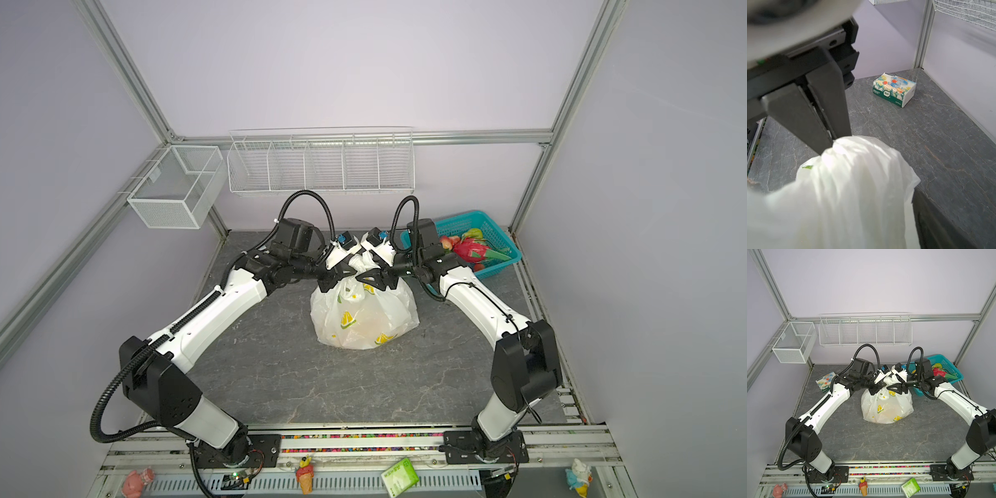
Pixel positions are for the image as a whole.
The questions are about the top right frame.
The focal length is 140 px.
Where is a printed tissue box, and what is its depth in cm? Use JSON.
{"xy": [895, 89], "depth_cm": 50.4}
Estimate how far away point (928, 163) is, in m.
0.377
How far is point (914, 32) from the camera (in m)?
0.627
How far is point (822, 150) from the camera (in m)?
0.088
